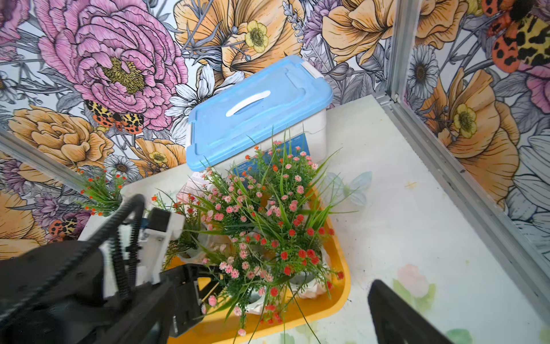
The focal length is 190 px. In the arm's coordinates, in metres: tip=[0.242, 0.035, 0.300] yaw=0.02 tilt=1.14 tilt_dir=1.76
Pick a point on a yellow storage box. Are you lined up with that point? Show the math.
Yellow storage box: at (340, 295)
Going straight down, the gripper lands at: (331, 323)
Gap right in the image: about 0.024 m
Gap up in the image: about 0.027 m
Image right, in the arm's axes = (cos(yaw), sin(yaw)) = (cos(0.02), sin(0.02)) = (1.000, 0.020)
Image up, in the arm's axes = (-sin(yaw), cos(yaw)) = (-0.020, 1.000)
Move = gap right * image right + gap up * image up = 0.024 * (1.000, 0.020) + 0.027 * (-0.020, 1.000) = (0.023, 0.027) m
Target = tip + move = (0.242, 0.035) + (0.023, 0.027) = (0.265, 0.062) m
Length of the move = sqrt(0.023^2 + 0.027^2) = 0.035 m
Lined up (within 0.02 m)? 0.035 >= 0.02, so no
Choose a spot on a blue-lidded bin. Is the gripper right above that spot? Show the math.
Blue-lidded bin: at (255, 109)
Going straight down, the gripper lands at: (331, 323)
Gap right in the image: about -0.074 m
Gap up in the image: about 0.330 m
Image right, in the arm's axes = (cos(yaw), sin(yaw)) = (cos(0.02), sin(0.02)) = (1.000, 0.020)
Image up, in the arm's axes = (-sin(yaw), cos(yaw)) = (-0.020, 1.000)
Move = gap right * image right + gap up * image up = -0.074 * (1.000, 0.020) + 0.330 * (-0.020, 1.000) = (-0.081, 0.329) m
Target = tip + move = (0.242, 0.035) + (-0.081, 0.329) = (0.161, 0.364) m
Length of the move = sqrt((-0.081)^2 + 0.329^2) = 0.339 m
Lined up (within 0.02 m)? 0.339 >= 0.02, so no
